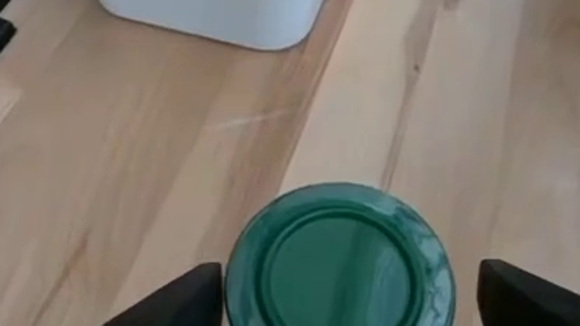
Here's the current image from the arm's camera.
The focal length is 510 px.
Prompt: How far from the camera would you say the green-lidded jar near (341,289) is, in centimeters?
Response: I'd estimate 9.0cm.

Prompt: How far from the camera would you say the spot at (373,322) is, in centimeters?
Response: It's 8.8cm away.

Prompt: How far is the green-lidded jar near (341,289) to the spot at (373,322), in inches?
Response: About 0.3in apart.

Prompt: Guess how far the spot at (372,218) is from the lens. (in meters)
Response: Somewhere near 0.096m.

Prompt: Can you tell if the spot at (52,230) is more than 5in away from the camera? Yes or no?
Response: Yes

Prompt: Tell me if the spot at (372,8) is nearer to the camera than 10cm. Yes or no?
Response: No

